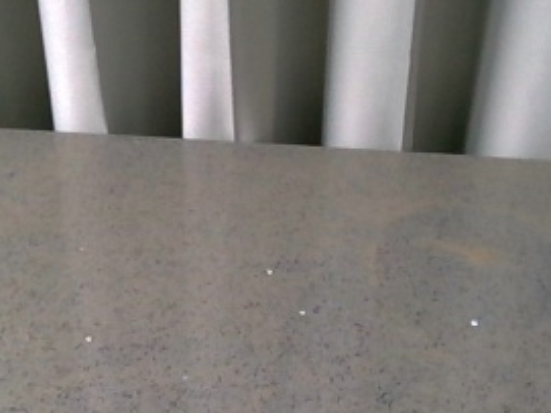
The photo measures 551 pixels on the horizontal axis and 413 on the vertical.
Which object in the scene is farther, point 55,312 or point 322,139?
point 322,139

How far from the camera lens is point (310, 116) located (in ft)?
2.513

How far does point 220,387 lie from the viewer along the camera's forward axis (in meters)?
0.455

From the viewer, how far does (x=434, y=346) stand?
0.497m

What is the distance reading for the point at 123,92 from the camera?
733 millimetres

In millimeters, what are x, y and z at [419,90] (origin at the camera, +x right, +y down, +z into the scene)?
(124, -99, 716)

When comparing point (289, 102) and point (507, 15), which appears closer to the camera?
point (507, 15)

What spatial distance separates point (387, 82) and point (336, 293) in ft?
0.771

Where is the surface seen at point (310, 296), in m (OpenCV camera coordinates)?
(0.022, 0.060, 0.539)

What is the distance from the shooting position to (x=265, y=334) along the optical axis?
19.64 inches

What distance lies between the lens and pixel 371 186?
0.689 m

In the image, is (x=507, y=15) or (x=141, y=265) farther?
(x=507, y=15)

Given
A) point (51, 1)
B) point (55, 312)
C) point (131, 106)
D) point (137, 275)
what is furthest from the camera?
point (131, 106)

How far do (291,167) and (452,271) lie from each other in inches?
7.64

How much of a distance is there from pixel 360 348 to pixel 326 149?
0.292 meters

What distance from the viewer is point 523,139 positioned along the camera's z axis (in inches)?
28.67

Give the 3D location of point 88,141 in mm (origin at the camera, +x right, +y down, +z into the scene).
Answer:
(-174, -60, 748)

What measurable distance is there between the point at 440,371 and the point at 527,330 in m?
0.075

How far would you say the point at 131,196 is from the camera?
0.655 m

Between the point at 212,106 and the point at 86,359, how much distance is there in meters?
0.315

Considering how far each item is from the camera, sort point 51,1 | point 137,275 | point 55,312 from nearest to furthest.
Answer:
1. point 55,312
2. point 137,275
3. point 51,1

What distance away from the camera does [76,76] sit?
2.353 ft

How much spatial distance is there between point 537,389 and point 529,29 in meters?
0.328
